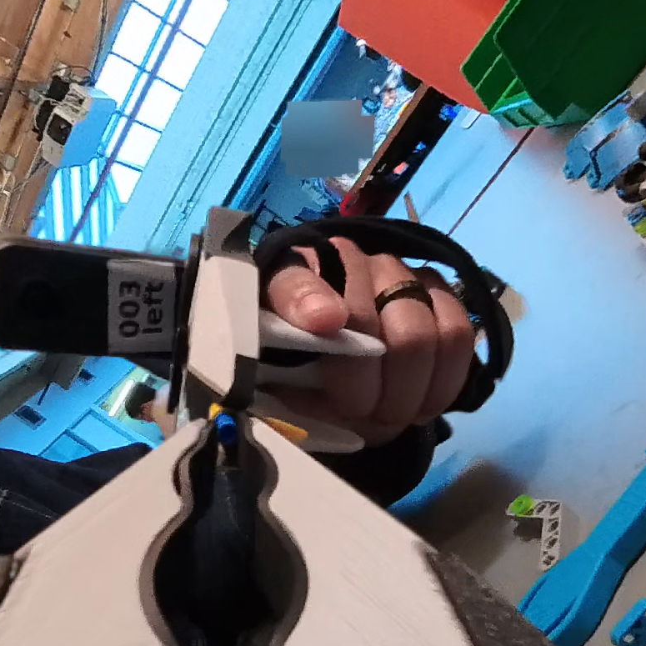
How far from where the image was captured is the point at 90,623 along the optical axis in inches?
2.89

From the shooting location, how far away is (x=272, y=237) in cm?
24.5

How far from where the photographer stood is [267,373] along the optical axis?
249 millimetres

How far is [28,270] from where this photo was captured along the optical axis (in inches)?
10.46

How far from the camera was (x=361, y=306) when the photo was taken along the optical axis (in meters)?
0.256

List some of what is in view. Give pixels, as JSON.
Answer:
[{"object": "blue pin", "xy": [224, 429]}]
